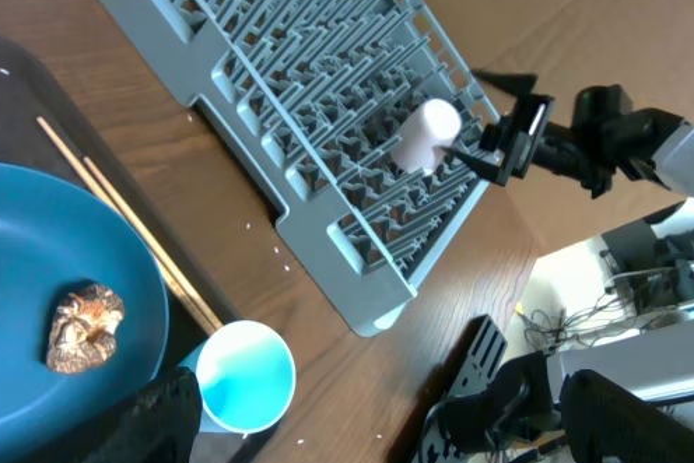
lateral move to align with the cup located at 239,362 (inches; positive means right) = -4.6
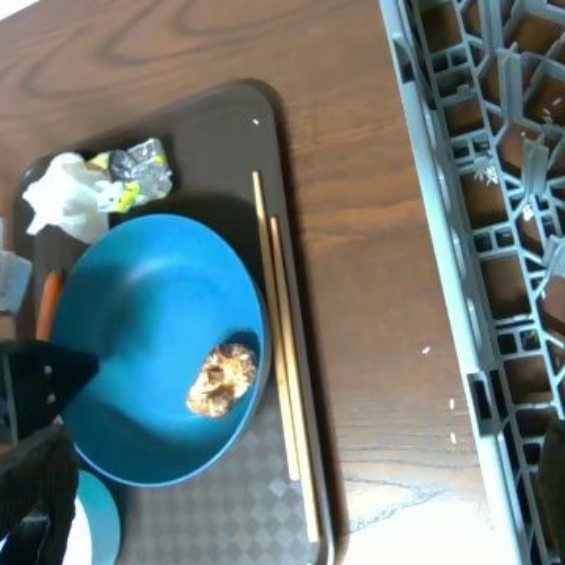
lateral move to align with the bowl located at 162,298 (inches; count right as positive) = -5.1
